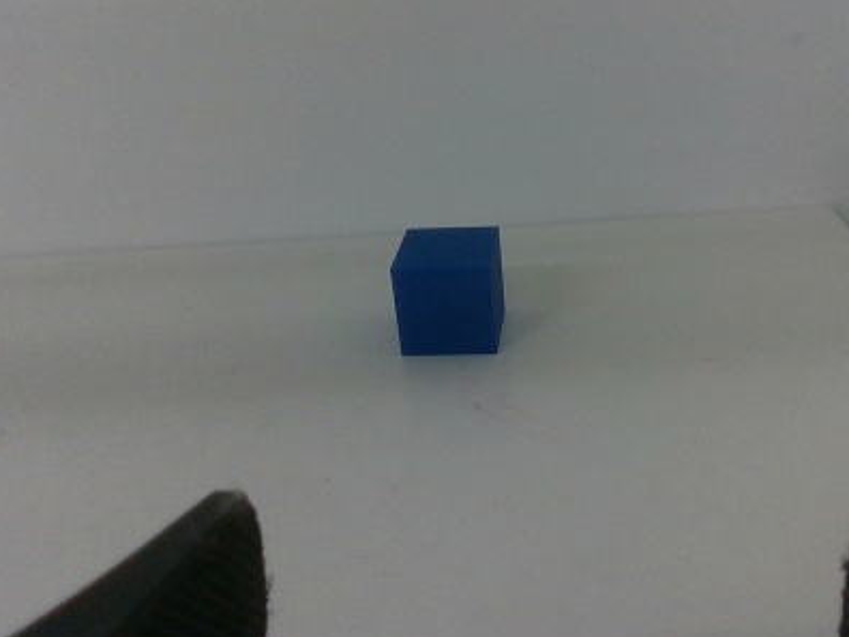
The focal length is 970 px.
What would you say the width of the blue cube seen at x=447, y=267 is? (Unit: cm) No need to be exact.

5

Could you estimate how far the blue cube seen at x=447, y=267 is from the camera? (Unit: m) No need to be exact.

0.47

